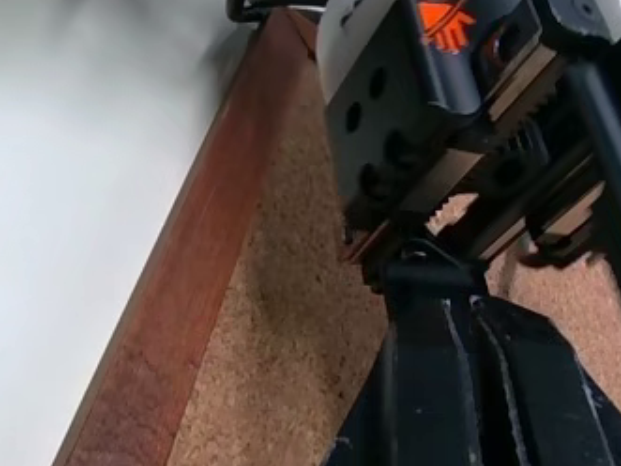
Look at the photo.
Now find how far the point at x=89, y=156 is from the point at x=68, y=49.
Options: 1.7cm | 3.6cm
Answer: 3.6cm
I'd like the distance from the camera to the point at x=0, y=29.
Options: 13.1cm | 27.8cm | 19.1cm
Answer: 19.1cm
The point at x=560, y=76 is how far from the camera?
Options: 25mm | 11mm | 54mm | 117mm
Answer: 117mm
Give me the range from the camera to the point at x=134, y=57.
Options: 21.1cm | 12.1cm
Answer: 21.1cm
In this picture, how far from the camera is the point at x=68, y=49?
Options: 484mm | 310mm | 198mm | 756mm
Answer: 198mm
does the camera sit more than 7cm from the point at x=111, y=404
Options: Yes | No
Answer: Yes
